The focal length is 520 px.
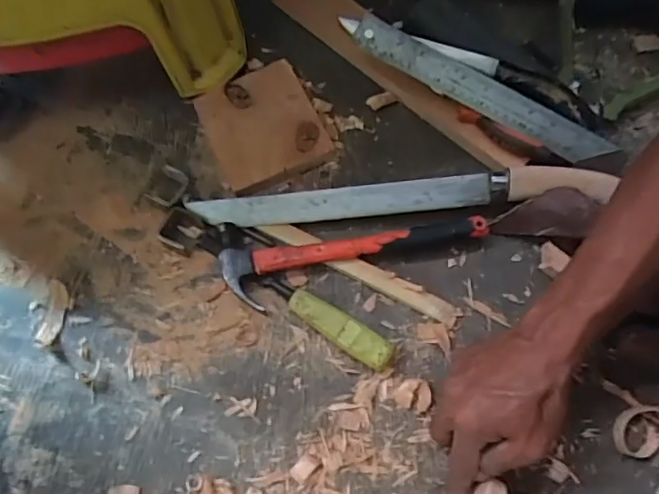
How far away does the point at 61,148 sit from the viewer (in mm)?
587

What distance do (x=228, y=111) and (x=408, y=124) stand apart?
20.0 centimetres

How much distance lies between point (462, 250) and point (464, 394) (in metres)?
0.176

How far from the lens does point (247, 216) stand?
1.755ft

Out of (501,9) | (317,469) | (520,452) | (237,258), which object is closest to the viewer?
(520,452)

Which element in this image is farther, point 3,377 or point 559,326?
point 3,377

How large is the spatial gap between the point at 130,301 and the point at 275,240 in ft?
0.521

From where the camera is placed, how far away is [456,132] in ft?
1.855

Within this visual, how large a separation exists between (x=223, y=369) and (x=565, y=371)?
0.972 feet

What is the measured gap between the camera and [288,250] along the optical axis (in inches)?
20.05

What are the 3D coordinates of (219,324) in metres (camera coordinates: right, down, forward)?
(-0.109, 0.076, 0.512)

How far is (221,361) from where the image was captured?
1.639 ft

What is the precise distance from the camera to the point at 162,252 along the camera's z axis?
0.537m

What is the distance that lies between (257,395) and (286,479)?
0.077 m

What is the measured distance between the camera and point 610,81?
0.597 meters

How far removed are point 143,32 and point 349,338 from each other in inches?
13.98

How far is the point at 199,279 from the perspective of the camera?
528 mm

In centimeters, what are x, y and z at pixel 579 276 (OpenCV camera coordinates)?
(18.2, 2.1, 38.5)

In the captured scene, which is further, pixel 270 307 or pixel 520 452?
pixel 270 307

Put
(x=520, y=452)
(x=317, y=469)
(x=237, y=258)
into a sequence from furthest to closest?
(x=237, y=258), (x=317, y=469), (x=520, y=452)

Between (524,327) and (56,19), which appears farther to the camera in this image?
(56,19)

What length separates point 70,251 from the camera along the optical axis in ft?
1.758

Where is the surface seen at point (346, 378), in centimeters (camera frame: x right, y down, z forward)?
(1.6, 12.4, 49.3)
